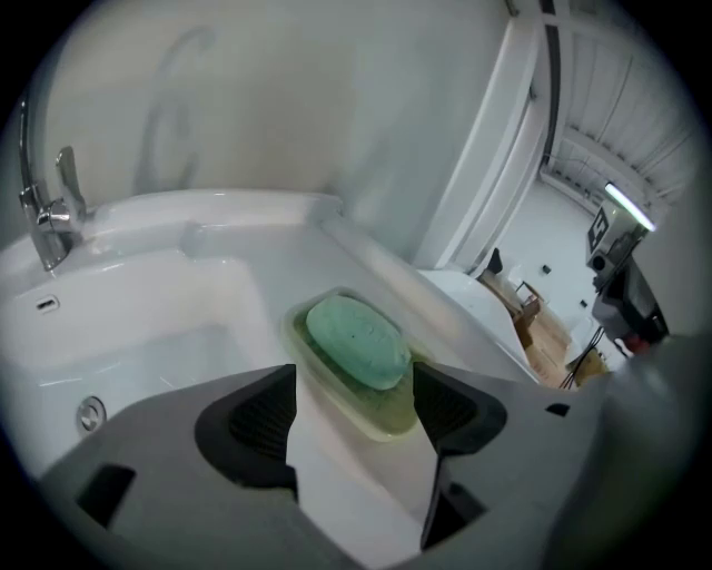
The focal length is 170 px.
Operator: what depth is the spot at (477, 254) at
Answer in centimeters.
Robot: The spot at (477, 254) sits about 162.3 cm away.
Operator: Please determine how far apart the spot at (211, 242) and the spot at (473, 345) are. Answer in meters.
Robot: Estimated: 0.356 m.
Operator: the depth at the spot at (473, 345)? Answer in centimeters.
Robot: Its depth is about 17.1 cm.
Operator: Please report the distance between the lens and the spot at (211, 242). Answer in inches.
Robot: About 7.1 in from the camera.
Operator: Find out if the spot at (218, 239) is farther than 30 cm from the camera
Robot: No.
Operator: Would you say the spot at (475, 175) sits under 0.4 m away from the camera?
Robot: No.
